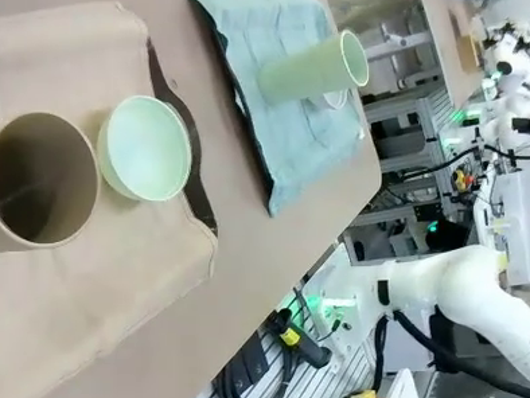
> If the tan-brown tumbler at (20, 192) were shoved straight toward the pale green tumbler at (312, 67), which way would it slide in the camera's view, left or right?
right
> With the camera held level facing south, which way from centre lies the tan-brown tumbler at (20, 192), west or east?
east
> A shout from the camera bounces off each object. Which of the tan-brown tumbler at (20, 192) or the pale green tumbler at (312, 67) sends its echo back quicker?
the tan-brown tumbler
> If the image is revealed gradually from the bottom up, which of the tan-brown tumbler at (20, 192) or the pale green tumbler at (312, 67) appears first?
the tan-brown tumbler
